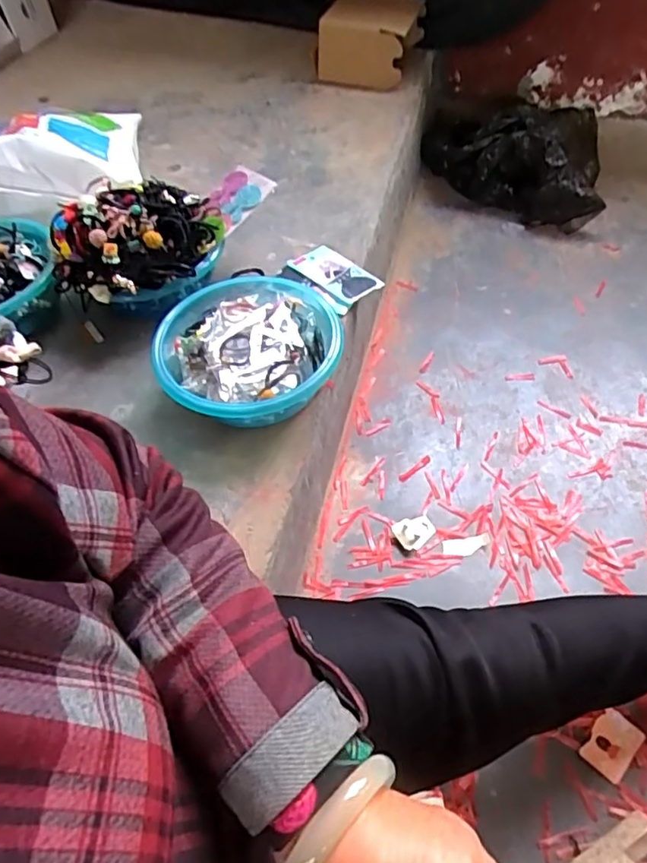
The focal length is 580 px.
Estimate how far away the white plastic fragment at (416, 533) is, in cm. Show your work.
Edge pixels: (398, 543), (428, 517)
Physical span ≈ 5.7 cm
Span in pixels = sqrt((428 - 398)^2 + (543 - 517)^2) = 40 px
Distance from the camera = focal length * physical span / span in pixels = 580 * 5.7 / 40 = 82.7 cm
